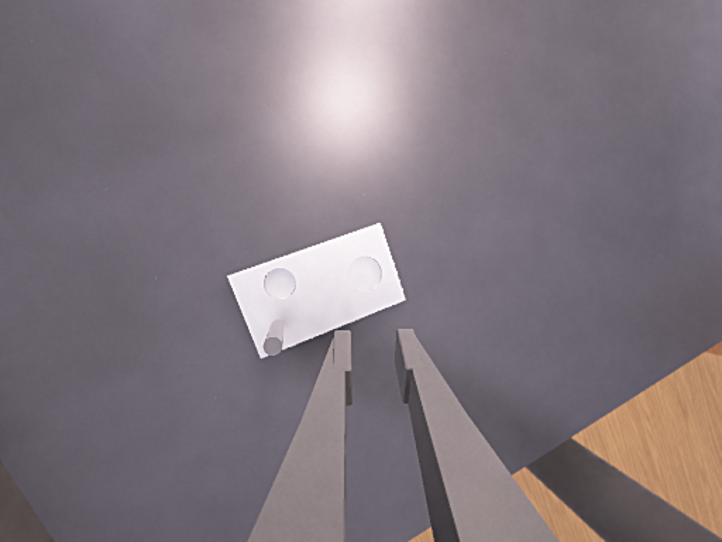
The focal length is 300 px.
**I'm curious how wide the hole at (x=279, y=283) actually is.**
approximately 22 millimeters

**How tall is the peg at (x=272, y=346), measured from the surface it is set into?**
approximately 45 millimeters

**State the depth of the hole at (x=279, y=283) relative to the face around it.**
approximately 9 millimeters

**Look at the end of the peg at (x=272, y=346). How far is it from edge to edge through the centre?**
approximately 10 millimeters

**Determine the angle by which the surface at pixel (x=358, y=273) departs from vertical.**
approximately 90 degrees

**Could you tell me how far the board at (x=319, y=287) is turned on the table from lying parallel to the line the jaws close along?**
approximately 18 degrees

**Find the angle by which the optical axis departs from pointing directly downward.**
approximately 13 degrees

